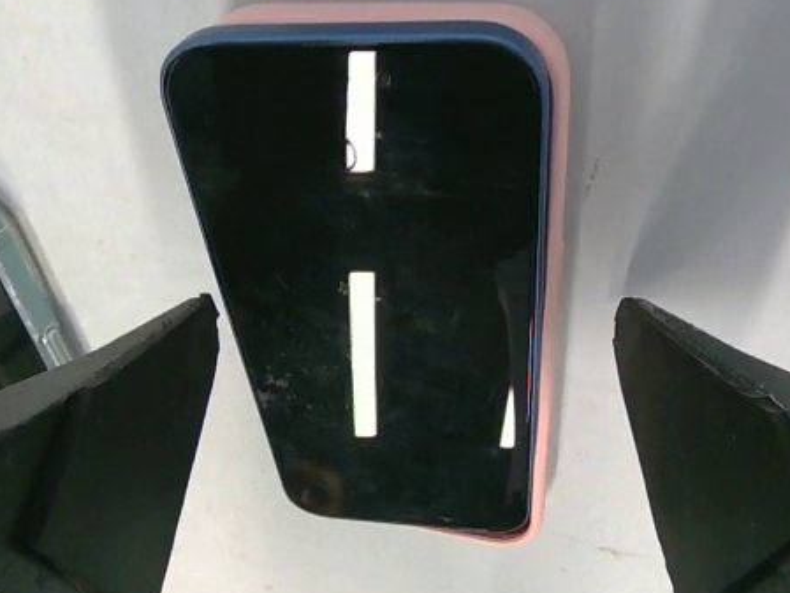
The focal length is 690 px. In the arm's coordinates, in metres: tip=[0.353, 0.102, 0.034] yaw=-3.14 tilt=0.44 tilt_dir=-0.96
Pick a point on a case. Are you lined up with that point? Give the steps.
Case: pixel (548, 261)
Spot straight below the gripper: (419, 298)
Offset right in the image ≈ 0.027 m
Offset up in the image ≈ 0.010 m
Image right, in the arm's axes = (cos(yaw), sin(yaw)) = (cos(-3.14), sin(-3.14)) = (-1.000, -0.002)
Image up, in the arm's axes = (-sin(yaw), cos(yaw)) = (0.002, -1.000)
Move = offset right · image right + offset up · image up = 0.027 · (-1.000, -0.002) + 0.010 · (0.002, -1.000) = (-0.027, -0.010) m
Target = tip + move = (0.353, 0.102) + (-0.027, -0.010) = (0.326, 0.092) m
Distance to move = √((-0.027)² + (-0.010)²) = 0.029 m
Lined up (within 0.02 m)? 0.029 ≥ 0.02, so no
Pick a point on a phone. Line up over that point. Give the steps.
Phone: pixel (359, 280)
Spot straight below the gripper: (419, 298)
Offset right in the image ≈ -0.013 m
Offset up in the image ≈ 0.004 m
Image right, in the arm's axes = (cos(yaw), sin(yaw)) = (cos(-3.14), sin(-3.14)) = (-1.000, -0.002)
Image up, in the arm's axes = (-sin(yaw), cos(yaw)) = (0.002, -1.000)
Move = offset right · image right + offset up · image up = -0.013 · (-1.000, -0.002) + 0.004 · (0.002, -1.000) = (0.013, -0.004) m
Target = tip + move = (0.353, 0.102) + (0.013, -0.004) = (0.366, 0.098) m
Distance to move = √(0.013² + (-0.004)²) = 0.014 m
Already lined up (within 0.02 m)? 0.014 < 0.02, so yes
